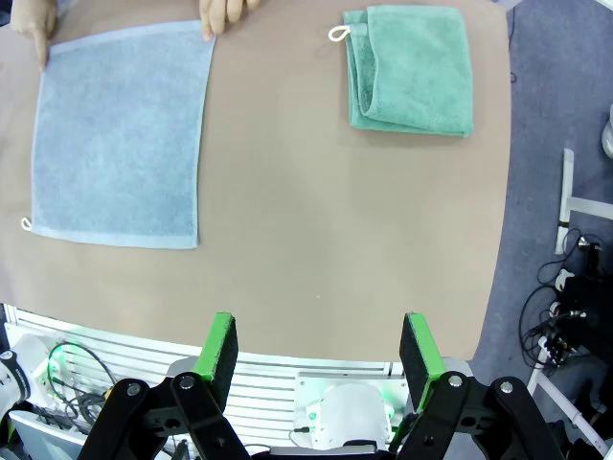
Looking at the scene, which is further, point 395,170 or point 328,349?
point 328,349

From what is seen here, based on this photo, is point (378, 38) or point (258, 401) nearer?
point (378, 38)

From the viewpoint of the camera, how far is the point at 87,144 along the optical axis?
466mm

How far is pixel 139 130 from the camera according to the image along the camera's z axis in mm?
462

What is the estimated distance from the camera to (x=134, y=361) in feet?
2.26

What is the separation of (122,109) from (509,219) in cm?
149.6

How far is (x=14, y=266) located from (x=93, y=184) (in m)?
0.28

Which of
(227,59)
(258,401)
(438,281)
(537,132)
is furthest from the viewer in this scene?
(537,132)

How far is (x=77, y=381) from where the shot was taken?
0.71 metres

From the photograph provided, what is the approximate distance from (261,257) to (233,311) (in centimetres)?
9.8

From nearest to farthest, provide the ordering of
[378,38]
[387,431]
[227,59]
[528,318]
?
[378,38], [227,59], [387,431], [528,318]

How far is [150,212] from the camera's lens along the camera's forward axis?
1.587 feet

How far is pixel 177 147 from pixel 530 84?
1.54 m

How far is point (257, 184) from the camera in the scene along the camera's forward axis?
1.555 ft

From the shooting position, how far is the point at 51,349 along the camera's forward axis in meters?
0.68

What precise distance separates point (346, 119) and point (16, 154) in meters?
0.60

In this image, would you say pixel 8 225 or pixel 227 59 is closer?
pixel 227 59

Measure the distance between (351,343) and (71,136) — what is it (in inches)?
22.34

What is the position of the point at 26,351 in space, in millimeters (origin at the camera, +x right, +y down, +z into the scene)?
(-694, 279, 619)

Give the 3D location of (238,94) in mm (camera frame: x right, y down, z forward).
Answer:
(-98, -200, 451)

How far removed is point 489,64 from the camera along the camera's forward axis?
17.04 inches

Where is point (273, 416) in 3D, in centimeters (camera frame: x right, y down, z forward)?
(-7.7, 39.8, 70.3)

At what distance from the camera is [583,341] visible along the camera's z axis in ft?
3.65
